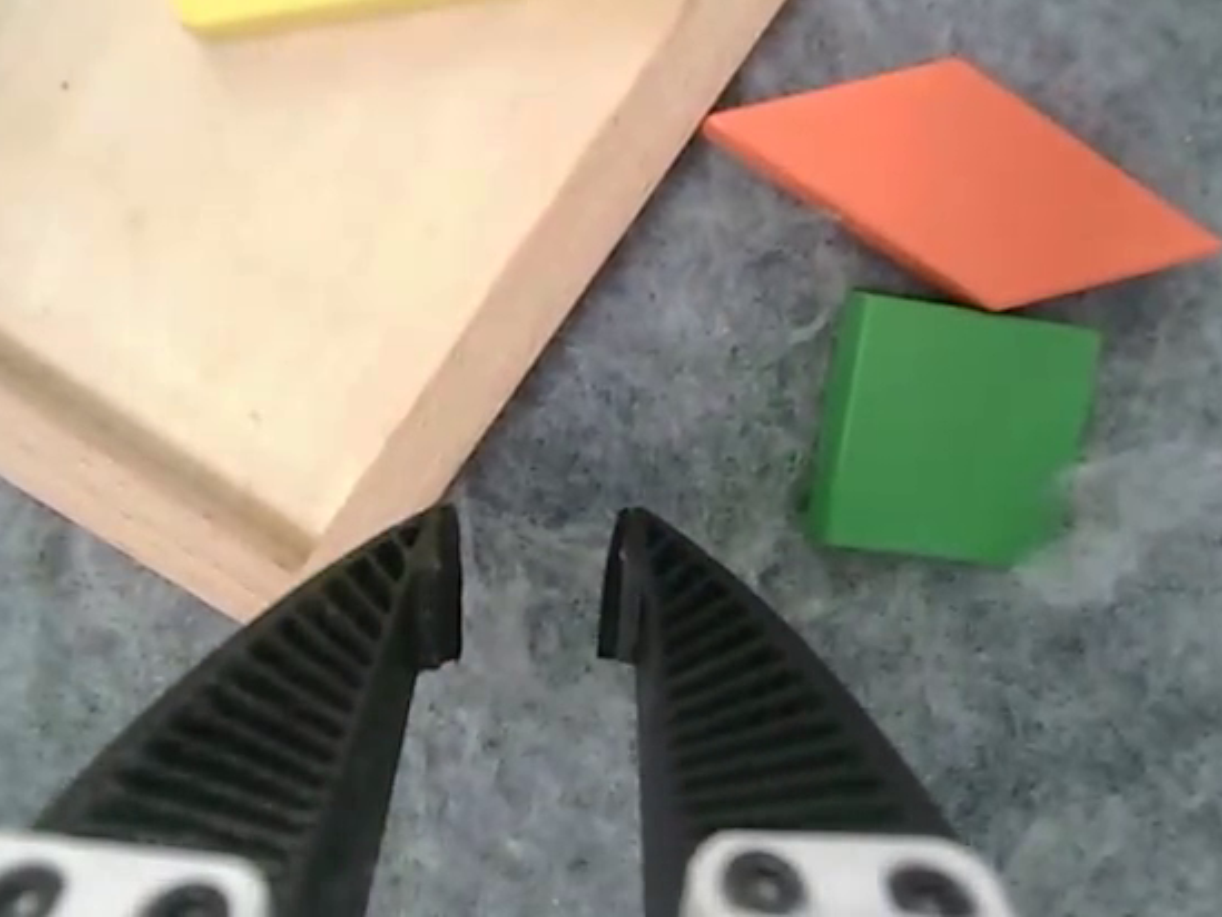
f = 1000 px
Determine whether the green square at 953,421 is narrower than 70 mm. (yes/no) yes
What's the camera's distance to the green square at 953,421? approximately 140 mm
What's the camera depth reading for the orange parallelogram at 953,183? approximately 136 mm
